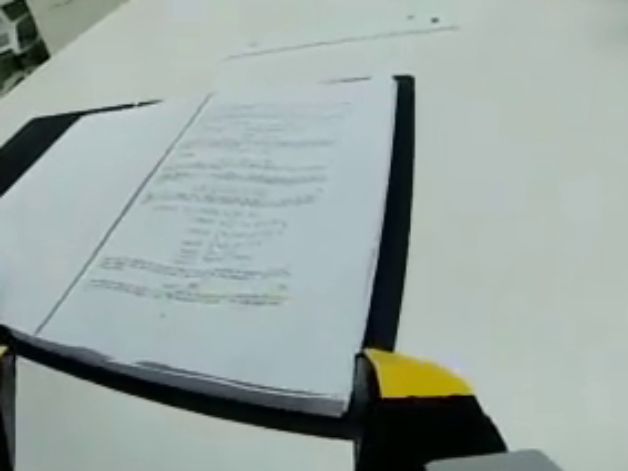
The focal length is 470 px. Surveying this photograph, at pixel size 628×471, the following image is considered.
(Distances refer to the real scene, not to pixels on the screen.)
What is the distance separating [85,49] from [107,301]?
68.4cm

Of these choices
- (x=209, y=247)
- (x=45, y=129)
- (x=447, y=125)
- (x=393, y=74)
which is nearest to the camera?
(x=209, y=247)

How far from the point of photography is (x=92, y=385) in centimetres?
22.8

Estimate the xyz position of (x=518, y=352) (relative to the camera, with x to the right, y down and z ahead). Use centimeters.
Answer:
(10.0, 5.7, 20.6)

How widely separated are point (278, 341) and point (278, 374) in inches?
0.74

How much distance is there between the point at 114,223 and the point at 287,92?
0.196 meters

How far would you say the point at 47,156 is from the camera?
1.432 ft

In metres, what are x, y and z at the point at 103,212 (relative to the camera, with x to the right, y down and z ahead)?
(-0.160, -0.016, 0.332)

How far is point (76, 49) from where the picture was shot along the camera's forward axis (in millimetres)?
762

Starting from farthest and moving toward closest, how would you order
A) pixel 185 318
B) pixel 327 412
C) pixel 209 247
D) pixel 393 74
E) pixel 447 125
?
pixel 393 74 → pixel 447 125 → pixel 209 247 → pixel 185 318 → pixel 327 412

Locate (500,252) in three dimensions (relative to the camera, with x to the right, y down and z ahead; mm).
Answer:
(106, 13, 251)

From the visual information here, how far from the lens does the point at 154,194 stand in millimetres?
335

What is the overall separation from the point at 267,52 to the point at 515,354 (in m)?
0.445

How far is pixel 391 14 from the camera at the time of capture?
54.1cm

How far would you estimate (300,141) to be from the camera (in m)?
0.352

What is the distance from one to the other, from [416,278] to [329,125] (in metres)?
0.159

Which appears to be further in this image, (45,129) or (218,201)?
(45,129)

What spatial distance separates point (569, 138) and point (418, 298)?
6.94 inches

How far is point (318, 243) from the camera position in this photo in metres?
0.269

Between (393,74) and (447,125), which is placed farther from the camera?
(393,74)

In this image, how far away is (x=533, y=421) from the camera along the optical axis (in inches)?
7.09

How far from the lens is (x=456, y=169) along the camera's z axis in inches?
12.09

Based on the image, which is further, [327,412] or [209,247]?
[209,247]
